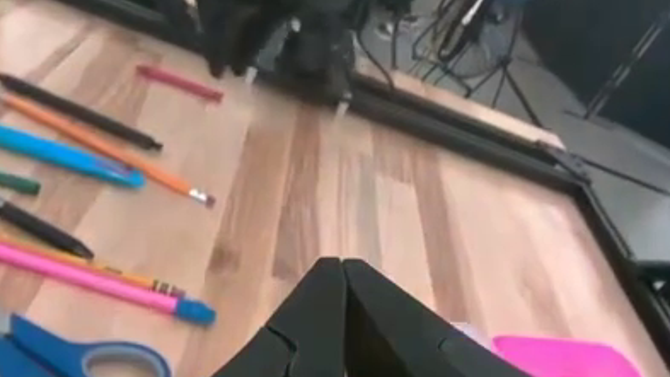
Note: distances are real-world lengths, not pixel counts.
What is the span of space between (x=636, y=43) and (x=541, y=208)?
3622 mm

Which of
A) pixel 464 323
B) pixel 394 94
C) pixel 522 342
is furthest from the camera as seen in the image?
pixel 394 94

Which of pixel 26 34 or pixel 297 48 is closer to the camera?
pixel 26 34

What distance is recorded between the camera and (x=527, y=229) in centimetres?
58.8

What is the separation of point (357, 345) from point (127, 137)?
1.267 ft

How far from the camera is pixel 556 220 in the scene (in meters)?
0.632

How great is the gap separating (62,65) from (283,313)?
0.473 m

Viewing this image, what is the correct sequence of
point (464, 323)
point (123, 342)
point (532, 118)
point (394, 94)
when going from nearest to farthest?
point (123, 342)
point (464, 323)
point (394, 94)
point (532, 118)

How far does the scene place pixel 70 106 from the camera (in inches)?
16.60

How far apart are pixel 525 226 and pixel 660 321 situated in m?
0.143

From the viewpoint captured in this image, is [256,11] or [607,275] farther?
[607,275]

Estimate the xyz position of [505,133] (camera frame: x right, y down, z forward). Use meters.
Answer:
(0.212, -0.069, 0.719)

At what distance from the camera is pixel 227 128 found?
0.502 m

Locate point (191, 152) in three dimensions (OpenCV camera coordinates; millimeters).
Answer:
(-119, -30, 453)

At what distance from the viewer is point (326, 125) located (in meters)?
0.584

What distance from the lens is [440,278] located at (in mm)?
463

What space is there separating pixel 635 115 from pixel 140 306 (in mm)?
4181

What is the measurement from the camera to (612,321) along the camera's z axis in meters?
0.522

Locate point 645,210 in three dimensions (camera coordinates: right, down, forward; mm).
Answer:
(1688, 119, 3181)

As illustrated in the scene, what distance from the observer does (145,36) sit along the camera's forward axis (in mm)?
574

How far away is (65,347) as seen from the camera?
27.0 centimetres

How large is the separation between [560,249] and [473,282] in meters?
0.155

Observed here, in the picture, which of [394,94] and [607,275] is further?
[394,94]
